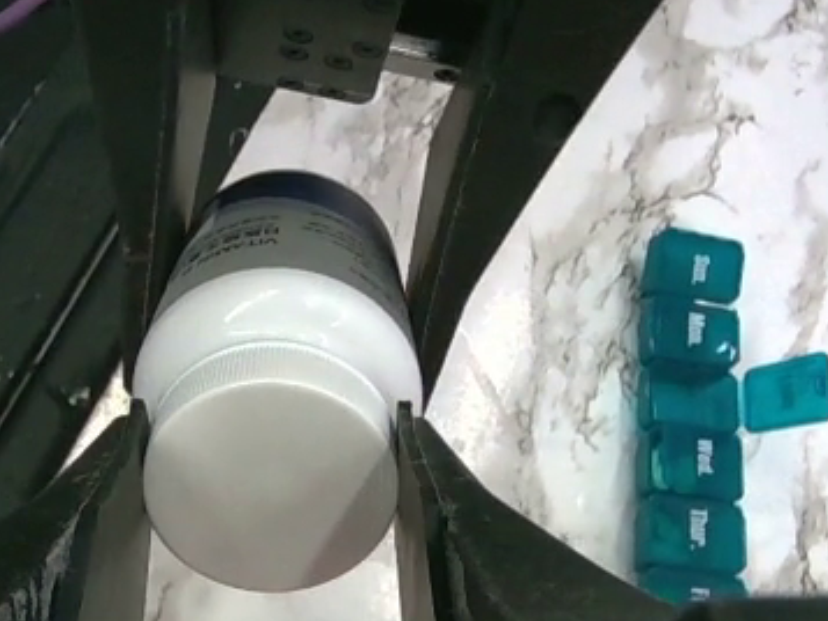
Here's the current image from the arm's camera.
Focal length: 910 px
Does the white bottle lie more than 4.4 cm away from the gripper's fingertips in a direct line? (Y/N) N
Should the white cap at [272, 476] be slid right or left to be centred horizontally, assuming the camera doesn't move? right
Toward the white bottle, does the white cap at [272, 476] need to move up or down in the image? up
